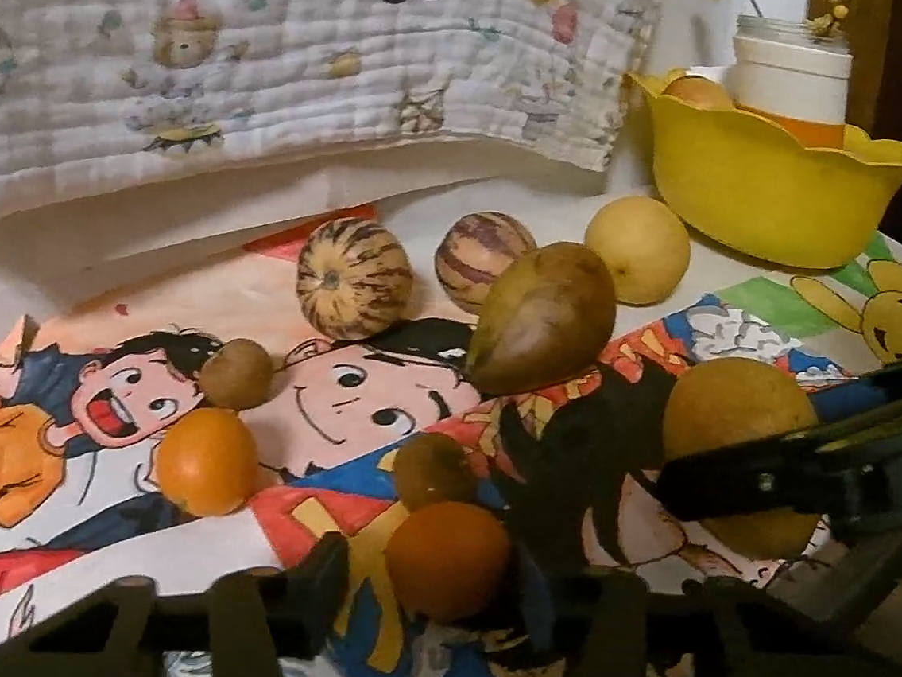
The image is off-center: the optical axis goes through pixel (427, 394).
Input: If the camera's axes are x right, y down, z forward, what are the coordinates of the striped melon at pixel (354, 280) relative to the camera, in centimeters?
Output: [-3.1, -5.0, 23.4]
